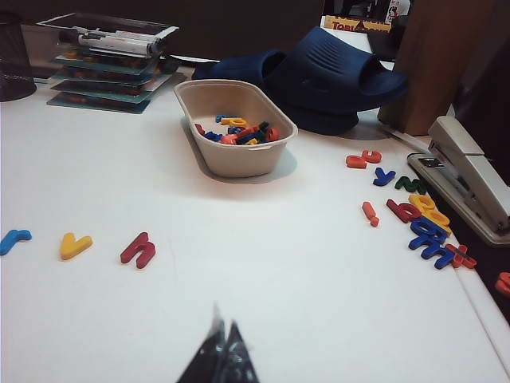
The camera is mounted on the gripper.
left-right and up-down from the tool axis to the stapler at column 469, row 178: right: 21 centimetres, down: 10 centimetres
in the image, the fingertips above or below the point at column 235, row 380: above
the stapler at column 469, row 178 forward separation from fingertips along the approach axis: 26 centimetres
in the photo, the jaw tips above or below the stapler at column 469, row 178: below
